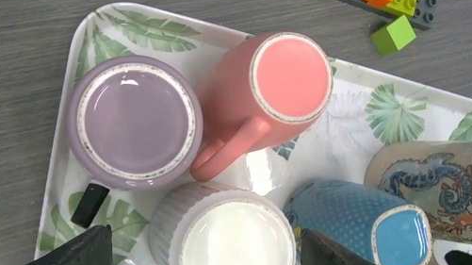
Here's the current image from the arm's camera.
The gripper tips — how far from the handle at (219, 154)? 13.3 centimeters
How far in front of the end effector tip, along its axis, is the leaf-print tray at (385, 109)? 22.7 centimeters
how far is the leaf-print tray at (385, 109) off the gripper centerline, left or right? right 17.2 centimeters
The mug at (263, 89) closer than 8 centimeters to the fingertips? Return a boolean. false
